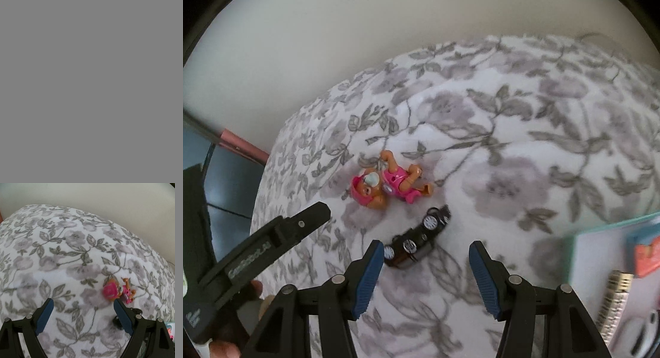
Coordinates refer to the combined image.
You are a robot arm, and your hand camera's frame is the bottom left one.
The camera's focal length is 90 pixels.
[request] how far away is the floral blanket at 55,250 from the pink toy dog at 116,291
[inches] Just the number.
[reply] 6.8
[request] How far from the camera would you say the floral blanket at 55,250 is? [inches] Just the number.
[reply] 8.1
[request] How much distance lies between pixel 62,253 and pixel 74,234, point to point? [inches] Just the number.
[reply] 3.2
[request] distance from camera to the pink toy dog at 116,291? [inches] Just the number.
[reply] 5.9
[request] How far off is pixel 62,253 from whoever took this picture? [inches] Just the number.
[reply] 8.1
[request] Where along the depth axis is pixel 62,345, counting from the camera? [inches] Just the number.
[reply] 4.5
